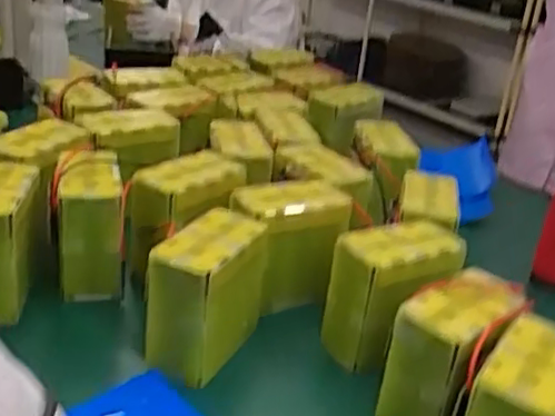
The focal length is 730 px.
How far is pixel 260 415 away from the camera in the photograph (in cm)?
81.7

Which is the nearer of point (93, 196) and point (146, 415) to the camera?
point (146, 415)

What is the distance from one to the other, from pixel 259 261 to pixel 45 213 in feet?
0.84

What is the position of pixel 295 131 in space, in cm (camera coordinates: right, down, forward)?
(2.7, -11.7, 111.7)

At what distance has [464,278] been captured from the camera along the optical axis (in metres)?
0.75

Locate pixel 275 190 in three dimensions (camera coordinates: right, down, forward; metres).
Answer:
(-0.003, -0.022, 0.923)

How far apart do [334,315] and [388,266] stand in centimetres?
8.4

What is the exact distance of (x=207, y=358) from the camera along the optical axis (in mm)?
796

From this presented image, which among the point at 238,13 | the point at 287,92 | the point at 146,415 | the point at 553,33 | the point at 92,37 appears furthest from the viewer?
the point at 238,13

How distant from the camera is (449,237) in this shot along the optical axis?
2.701ft

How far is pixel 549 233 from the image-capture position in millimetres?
1050

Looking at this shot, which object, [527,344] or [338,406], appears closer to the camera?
[527,344]

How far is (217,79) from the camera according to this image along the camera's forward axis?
4.258ft

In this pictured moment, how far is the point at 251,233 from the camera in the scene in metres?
0.81

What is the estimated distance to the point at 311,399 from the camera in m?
0.83

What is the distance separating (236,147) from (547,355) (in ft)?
1.74

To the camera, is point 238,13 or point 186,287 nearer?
point 186,287

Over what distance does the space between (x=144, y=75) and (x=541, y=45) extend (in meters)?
0.88

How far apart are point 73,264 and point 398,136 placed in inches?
23.80

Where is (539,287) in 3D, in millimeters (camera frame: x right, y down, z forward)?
(390, 118, 1070)

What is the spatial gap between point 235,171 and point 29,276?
0.29 meters

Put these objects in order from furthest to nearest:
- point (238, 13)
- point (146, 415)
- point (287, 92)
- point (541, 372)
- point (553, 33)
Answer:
point (238, 13) → point (553, 33) → point (287, 92) → point (146, 415) → point (541, 372)

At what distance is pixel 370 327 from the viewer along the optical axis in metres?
0.80
